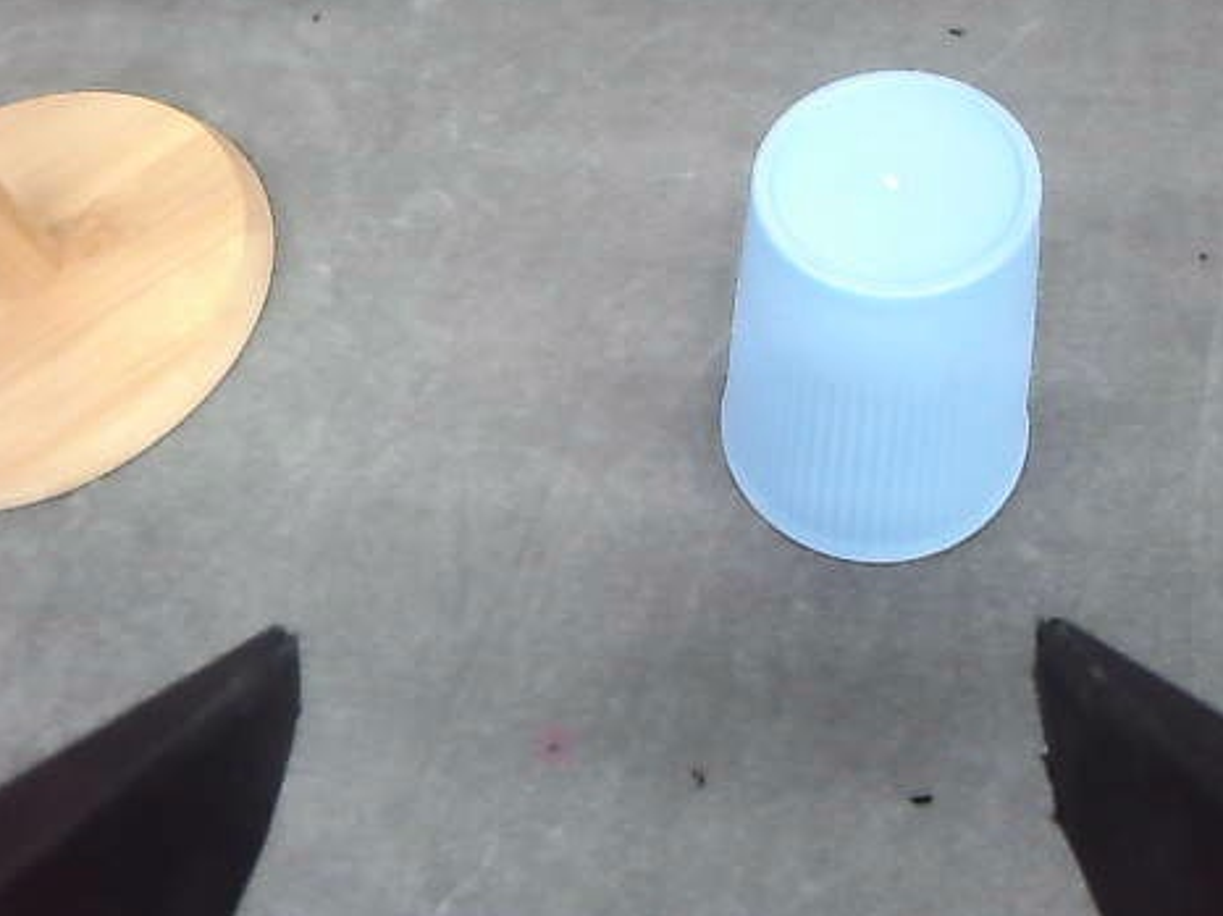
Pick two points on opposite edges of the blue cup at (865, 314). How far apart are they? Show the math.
Physical size ≈ 6.4 cm
Edge pixels: (736, 307), (1032, 324)
Size in pixels = √((1032 − 736)² + (324 − 307)²) = 296 px
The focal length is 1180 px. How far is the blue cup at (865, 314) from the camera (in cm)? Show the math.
Depth = focal length × physical size ÷ size in pixels = 1180 × 6.4 ÷ 296 = 25.5 cm
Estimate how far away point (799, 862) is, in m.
0.28
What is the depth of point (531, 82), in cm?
40.4
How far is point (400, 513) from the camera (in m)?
0.33
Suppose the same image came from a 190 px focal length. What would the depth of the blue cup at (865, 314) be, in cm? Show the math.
Depth = focal length × physical size ÷ size in pixels = 190 × 6.4 ÷ 296 = 4.1 cm
